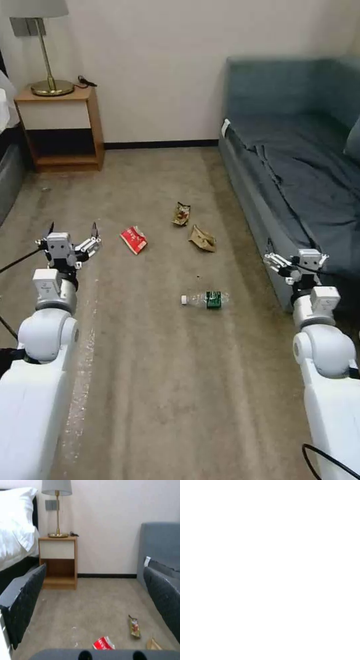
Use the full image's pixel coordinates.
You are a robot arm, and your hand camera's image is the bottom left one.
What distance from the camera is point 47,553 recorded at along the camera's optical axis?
4.232ft

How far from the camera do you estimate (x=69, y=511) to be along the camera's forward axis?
1549 millimetres

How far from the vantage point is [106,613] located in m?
1.05

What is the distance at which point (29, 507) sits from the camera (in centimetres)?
135.2

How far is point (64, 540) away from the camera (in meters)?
1.27

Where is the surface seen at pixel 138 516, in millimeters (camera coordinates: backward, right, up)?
(-1571, 619, 509)

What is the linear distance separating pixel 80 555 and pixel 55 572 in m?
0.38

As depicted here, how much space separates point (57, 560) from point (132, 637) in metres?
1.15

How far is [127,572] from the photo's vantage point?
5.633ft

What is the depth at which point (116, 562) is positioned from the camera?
1685mm

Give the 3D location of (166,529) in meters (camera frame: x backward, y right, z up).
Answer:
(-1.469, 0.916, 0.362)

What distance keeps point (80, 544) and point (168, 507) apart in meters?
1.18

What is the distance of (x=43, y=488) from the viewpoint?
1201 mm

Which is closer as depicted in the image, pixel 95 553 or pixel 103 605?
pixel 103 605

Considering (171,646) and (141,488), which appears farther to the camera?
(141,488)

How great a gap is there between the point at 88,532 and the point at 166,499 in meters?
1.02

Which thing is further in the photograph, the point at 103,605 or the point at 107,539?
the point at 107,539
